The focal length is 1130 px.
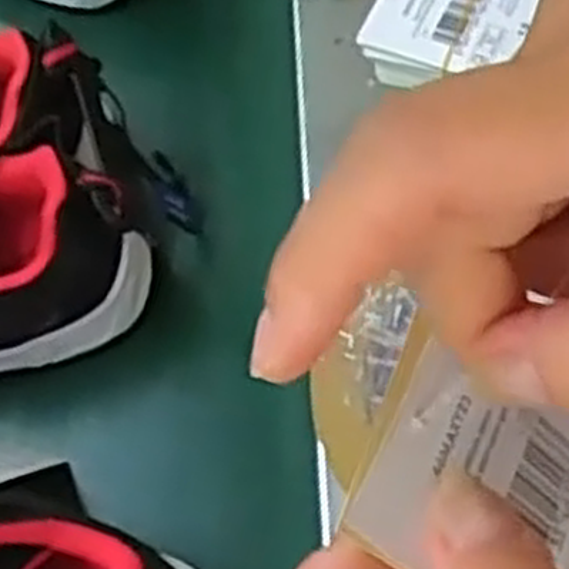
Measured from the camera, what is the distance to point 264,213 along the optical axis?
0.533m

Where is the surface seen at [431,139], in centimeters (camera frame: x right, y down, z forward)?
(2.0, -1.9, 15.0)

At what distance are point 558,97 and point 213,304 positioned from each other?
1.183 feet

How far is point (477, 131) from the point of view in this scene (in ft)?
0.489

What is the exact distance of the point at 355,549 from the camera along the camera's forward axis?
17.8cm

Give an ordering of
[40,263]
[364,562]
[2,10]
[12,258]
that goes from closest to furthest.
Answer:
[364,562] < [40,263] < [12,258] < [2,10]

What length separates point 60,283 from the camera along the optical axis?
0.448m

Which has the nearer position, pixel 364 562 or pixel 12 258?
pixel 364 562

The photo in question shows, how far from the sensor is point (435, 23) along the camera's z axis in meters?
0.442

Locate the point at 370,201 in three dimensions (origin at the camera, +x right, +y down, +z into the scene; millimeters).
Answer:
(12, -11, 154)

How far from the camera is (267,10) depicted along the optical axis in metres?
0.538

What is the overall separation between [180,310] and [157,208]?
0.045 m

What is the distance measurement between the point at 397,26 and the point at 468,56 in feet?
0.107

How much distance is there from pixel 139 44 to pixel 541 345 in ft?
1.460

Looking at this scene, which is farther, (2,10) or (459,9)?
(2,10)

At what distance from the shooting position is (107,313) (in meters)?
0.462

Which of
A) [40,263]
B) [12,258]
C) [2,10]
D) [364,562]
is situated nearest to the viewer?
[364,562]

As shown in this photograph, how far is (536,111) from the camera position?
14.9cm

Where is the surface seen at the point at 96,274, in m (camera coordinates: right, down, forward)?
(-0.074, -0.004, 0.453)

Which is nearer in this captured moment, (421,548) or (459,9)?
(421,548)

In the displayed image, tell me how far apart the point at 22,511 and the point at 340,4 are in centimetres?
27.8

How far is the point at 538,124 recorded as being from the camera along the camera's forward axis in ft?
0.488

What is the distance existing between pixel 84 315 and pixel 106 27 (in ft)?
0.603
